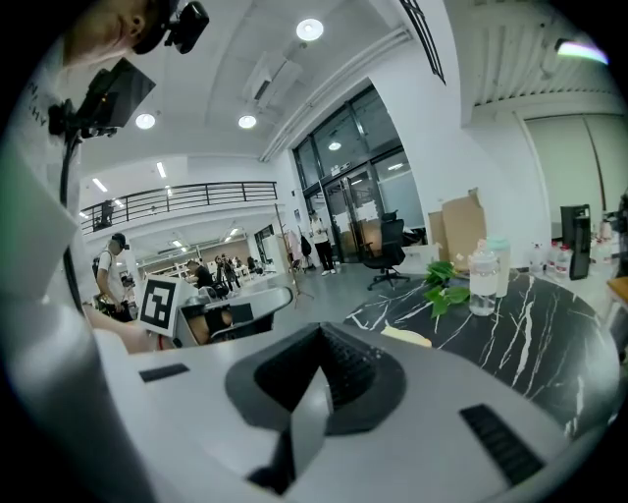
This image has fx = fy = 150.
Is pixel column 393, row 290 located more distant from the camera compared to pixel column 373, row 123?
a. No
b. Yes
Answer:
a
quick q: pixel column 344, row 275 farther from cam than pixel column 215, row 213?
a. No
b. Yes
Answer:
a
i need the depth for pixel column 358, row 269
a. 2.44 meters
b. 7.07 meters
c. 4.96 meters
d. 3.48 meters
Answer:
d
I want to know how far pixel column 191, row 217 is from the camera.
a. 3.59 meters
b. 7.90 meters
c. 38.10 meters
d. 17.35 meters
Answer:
a
